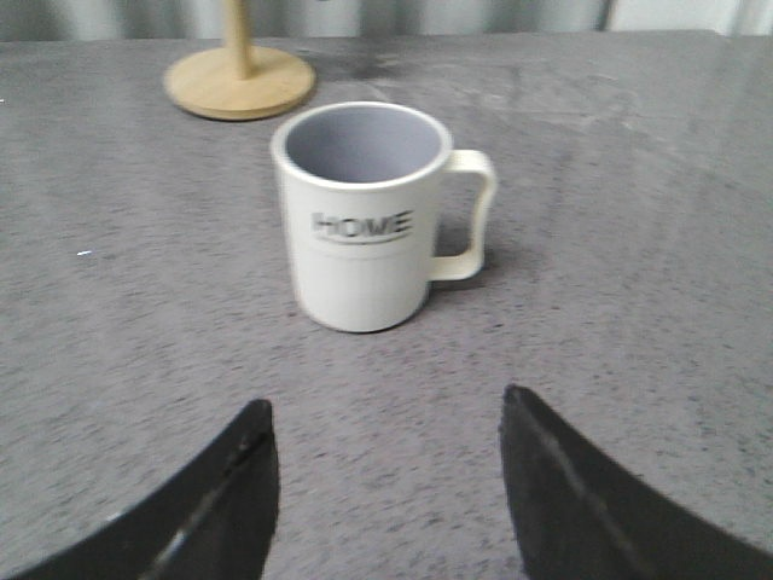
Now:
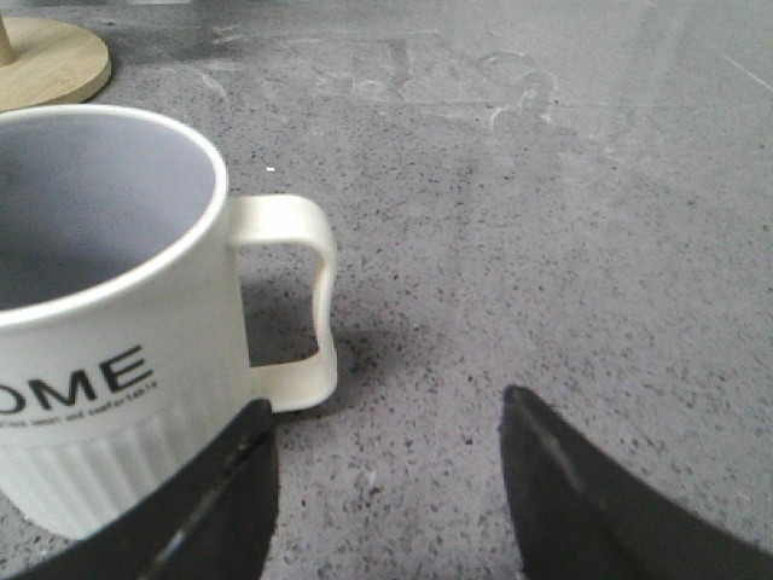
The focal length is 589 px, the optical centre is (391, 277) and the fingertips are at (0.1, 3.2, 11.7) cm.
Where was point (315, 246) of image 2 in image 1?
[487, 176]
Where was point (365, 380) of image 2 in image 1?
[491, 273]
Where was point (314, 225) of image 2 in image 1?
[488, 166]
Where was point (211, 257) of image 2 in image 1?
[435, 181]
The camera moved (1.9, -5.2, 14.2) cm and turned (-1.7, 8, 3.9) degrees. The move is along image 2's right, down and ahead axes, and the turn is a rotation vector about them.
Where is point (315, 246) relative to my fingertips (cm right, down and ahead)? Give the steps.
Match in image 1: (487, 176)
Lens distortion: small
With the camera's turn undone = (487, 176) rotated by (1.7, -8, -3.9) degrees = (397, 156)
Shift in y = 156 - 246 = -90 px
Pixels from centre = 156 - 277 = -121 px
Depth = (focal length × move down - pixels from centre × move ahead) / shift = (589 × (-5.2) - (-121) × 14.2) / (-90) = (-3062.8 - (-1718.2)) / (-90) = -1344.6 / (-90) = 14.9 cm
Right of the camera = (x - centre x) × depth / focal length = (315 - 391) × 14.9 / 589 = -1.9 cm
Down from the camera = (y - centre y) × depth / focal length = (246 - 277) × 14.9 / 589 = -0.8 cm
From the fingertips = (right, down, depth) - fingertips = (-1.9, -0.8, 14.9) - (0.1, 3.2, 11.7) = (-2.0, -4.0, 3.2) cm
If I closed now, would that point be between the fingertips? no
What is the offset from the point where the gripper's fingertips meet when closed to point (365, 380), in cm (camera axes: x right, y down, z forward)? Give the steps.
Match in image 1: (491, 273)
Lens distortion: small
With the camera's turn undone = (491, 273) rotated by (1.7, -8, -3.9) degrees = (407, 252)
Shift in y = 252 - 380 = -128 px
Pixels from centre = 252 - 277 = -25 px
Depth = (focal length × move down - pixels from centre × move ahead) / shift = (589 × (-5.2) - (-25) × 14.2) / (-128) = (-3062.8 - (-355)) / (-128) = -2707.8 / (-128) = 21.2 cm
Right of the camera = (x - centre x) × depth / focal length = (365 - 391) × 21.2 / 589 = -0.9 cm
Down from the camera = (y - centre y) × depth / focal length = (380 - 277) × 21.2 / 589 = 3.7 cm
From the fingertips = (right, down, depth) - fingertips = (-0.9, 3.7, 21.2) - (0.1, 3.2, 11.7) = (-1.0, 0.5, 9.5) cm
If I closed now, would that point be between the fingertips? no
